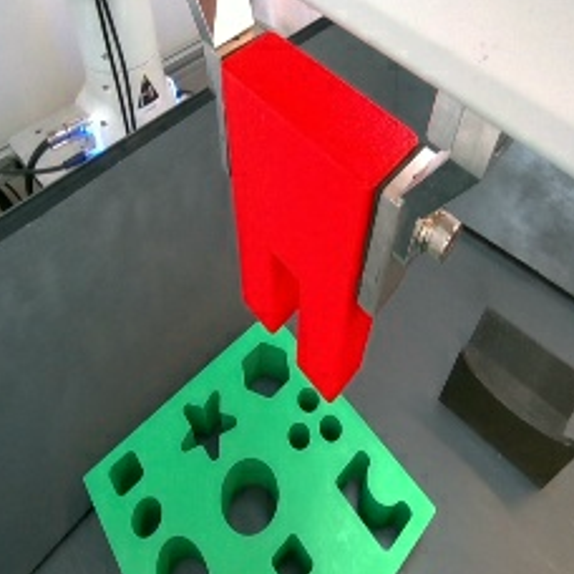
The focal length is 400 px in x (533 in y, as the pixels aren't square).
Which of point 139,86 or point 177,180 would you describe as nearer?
point 177,180

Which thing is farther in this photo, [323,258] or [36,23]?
[36,23]

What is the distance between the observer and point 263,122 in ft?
0.418

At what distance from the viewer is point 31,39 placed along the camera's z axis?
78.3 centimetres

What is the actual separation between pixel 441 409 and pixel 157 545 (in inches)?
12.60

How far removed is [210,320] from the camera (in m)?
0.466

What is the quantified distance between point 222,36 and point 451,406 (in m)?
0.411

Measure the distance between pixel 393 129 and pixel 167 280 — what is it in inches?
14.21

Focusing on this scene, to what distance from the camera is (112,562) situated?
1.195ft

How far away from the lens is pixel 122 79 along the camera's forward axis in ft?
1.783

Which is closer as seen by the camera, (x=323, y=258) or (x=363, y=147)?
(x=363, y=147)

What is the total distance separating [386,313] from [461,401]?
12.7 cm

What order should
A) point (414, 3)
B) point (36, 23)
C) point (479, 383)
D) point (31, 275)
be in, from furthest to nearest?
point (36, 23)
point (479, 383)
point (31, 275)
point (414, 3)

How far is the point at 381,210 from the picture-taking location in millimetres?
109

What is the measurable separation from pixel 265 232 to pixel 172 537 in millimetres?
266

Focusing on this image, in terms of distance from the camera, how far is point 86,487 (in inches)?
13.83

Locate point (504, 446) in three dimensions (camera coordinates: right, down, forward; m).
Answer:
(0.233, 0.128, 0.420)

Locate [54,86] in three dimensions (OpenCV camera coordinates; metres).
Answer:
(-0.502, -0.324, 0.837)

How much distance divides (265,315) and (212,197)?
300 millimetres

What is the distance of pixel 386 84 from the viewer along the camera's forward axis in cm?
64.5

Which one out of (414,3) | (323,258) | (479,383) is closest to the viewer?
(414,3)

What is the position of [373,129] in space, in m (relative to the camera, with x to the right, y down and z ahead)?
(0.026, -0.035, 0.117)

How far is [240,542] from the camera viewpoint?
33.1 cm
